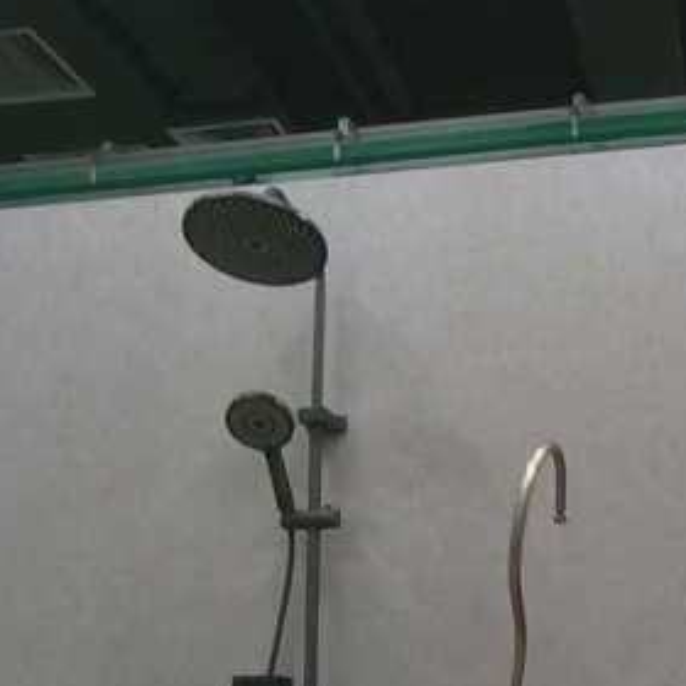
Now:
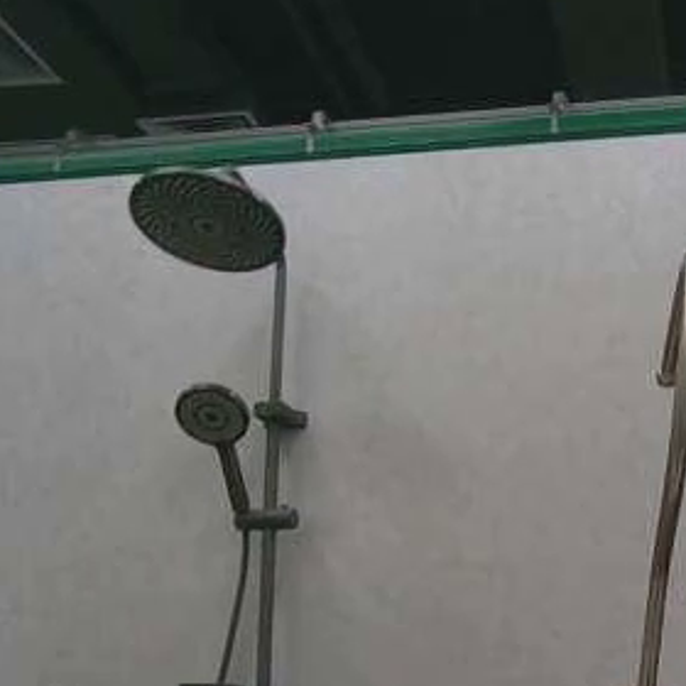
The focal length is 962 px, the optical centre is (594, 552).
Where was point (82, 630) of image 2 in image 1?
[138, 626]
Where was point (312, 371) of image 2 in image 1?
[351, 376]
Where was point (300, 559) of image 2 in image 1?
[343, 556]
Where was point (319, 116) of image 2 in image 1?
[345, 122]
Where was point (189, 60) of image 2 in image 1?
[217, 69]
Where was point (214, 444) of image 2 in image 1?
[261, 449]
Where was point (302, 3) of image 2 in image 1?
[326, 12]
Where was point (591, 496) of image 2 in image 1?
[619, 492]
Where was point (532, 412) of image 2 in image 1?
[562, 413]
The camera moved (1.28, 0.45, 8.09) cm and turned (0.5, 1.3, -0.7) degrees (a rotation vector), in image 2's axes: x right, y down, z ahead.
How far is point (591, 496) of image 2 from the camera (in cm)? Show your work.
In image 1: (619, 492)
Lens distortion: small
Corrected for the turn = (619, 492) rotated by (-0.5, -1.3, 0.7) degrees = (598, 501)
Parallax in x = 598 − 591 = 7 px, too small to triangulate
Depth ≈ 169.1 cm
